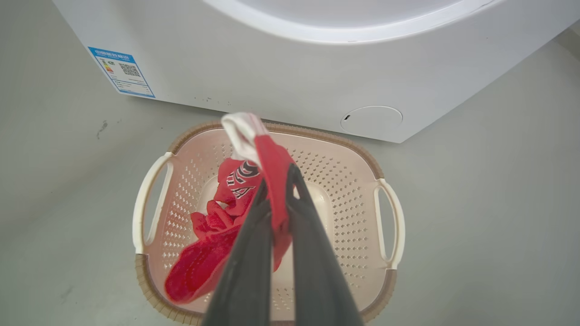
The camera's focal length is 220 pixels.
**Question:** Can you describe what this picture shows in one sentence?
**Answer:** A dark gripper holds a piece of red and white fabric above a pale laundry basket with more red cloth in it, in front of a white appliance on a grey floor.

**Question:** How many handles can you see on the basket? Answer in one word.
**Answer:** Two

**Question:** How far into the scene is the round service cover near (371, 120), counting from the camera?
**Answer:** 0.443 meters

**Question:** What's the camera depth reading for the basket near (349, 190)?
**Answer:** 0.380 meters

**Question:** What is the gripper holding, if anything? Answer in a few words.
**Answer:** Red and white fabric

